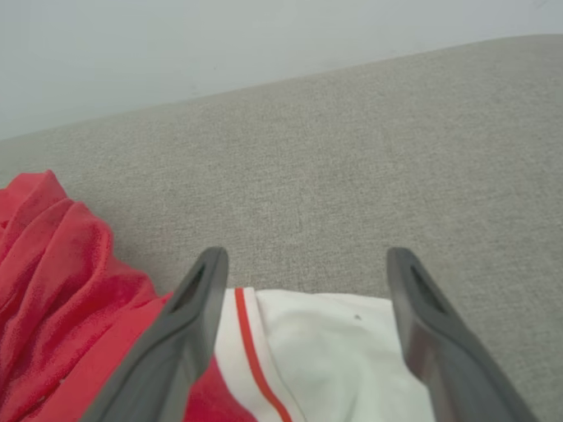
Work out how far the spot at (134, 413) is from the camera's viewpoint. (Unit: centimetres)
About 6.4 centimetres
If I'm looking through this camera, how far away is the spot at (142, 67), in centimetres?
About 56.9 centimetres
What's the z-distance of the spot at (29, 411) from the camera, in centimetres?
About 15.9 centimetres
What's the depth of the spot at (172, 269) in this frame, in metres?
About 0.231 metres
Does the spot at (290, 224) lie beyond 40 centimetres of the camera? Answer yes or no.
No
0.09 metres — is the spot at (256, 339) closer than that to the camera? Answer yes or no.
No
